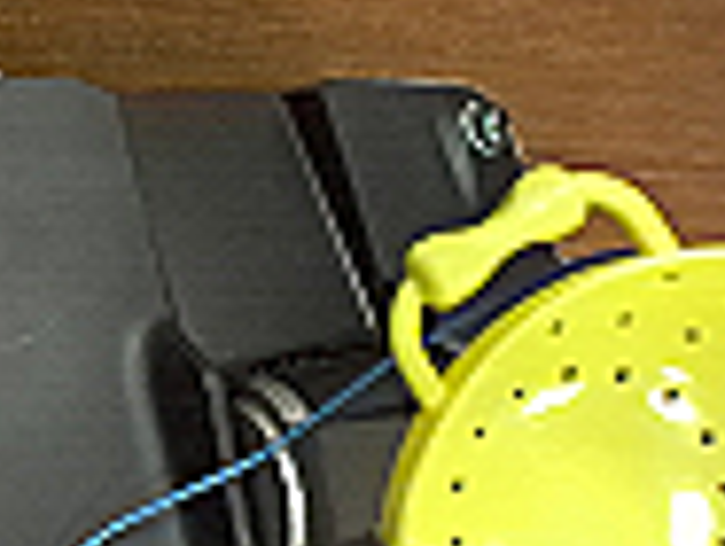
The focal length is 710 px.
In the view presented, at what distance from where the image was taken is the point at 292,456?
1.250 ft

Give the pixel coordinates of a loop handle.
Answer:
(502,253)

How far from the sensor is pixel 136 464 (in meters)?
0.416

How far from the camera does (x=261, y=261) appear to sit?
1.848ft

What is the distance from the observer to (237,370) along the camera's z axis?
0.507 m

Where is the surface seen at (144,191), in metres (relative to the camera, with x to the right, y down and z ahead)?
(-0.168, -0.063, 0.528)

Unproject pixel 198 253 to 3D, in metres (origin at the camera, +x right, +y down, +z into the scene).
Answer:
(-0.126, -0.015, 0.533)

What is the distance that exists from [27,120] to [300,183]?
0.791 ft

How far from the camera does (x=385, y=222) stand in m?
0.612

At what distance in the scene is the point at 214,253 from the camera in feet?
1.776

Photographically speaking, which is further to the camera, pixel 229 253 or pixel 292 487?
pixel 229 253

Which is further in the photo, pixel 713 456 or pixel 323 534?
pixel 323 534

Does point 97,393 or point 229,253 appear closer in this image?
point 97,393

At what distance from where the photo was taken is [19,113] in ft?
1.466

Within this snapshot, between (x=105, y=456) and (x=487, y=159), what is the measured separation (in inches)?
18.32

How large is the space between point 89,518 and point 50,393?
0.076m

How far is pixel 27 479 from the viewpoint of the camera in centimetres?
38.5

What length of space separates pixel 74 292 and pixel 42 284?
0.020 metres
